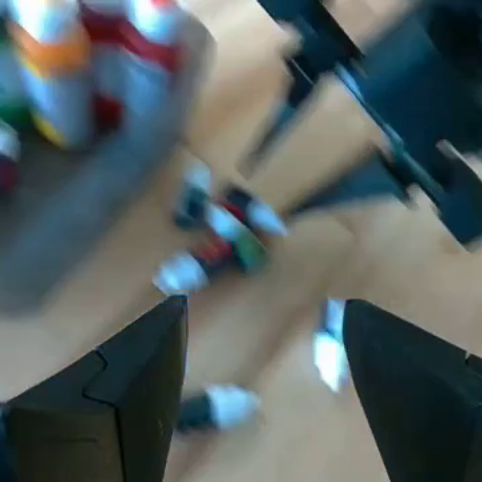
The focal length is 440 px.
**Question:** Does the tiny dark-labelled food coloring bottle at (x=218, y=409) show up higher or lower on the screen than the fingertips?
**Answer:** lower

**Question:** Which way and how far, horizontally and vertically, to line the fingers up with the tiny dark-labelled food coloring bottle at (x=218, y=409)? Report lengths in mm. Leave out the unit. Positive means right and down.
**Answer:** [-19, +101]

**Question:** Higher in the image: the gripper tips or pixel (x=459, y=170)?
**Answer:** pixel (x=459, y=170)

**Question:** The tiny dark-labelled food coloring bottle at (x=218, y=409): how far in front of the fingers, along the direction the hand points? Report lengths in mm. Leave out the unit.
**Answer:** 85

